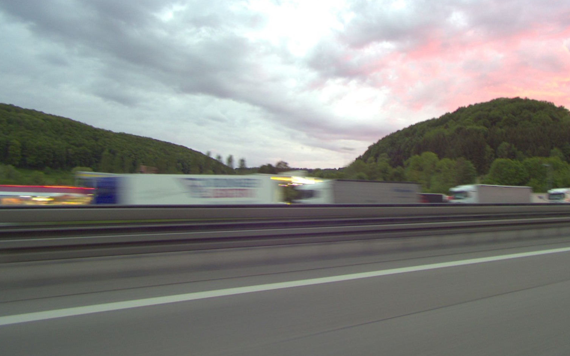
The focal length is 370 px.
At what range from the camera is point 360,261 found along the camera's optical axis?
8.25 metres

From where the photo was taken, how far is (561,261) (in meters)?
8.48

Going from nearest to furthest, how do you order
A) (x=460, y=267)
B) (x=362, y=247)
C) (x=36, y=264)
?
(x=36, y=264) < (x=460, y=267) < (x=362, y=247)

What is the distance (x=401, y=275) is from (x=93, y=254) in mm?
5276

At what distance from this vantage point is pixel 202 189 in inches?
1304

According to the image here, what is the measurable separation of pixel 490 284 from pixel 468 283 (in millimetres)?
331

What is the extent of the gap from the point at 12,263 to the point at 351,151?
3483 cm

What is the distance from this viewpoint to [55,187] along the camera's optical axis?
61549 millimetres

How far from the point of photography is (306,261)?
7.93 meters

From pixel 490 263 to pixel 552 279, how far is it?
1628 mm

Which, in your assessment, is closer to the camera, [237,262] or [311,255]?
[237,262]

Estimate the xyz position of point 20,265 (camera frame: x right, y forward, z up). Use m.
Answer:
(-3.73, 5.37, -1.19)

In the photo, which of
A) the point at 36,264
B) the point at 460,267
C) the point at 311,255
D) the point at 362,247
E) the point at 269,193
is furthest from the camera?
the point at 269,193

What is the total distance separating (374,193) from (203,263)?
36201mm

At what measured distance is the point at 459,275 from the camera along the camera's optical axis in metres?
6.91

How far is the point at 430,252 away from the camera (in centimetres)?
952

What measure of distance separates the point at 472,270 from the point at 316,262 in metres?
3.22

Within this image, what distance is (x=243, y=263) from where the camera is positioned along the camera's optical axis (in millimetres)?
7789

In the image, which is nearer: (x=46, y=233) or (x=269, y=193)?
(x=46, y=233)

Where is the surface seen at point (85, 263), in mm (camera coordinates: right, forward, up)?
(-3152, 5959, -1307)

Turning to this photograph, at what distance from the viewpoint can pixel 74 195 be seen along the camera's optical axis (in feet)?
207

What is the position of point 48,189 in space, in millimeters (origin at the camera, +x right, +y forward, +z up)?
(-38248, 61867, -1744)

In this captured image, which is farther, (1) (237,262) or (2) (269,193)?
(2) (269,193)
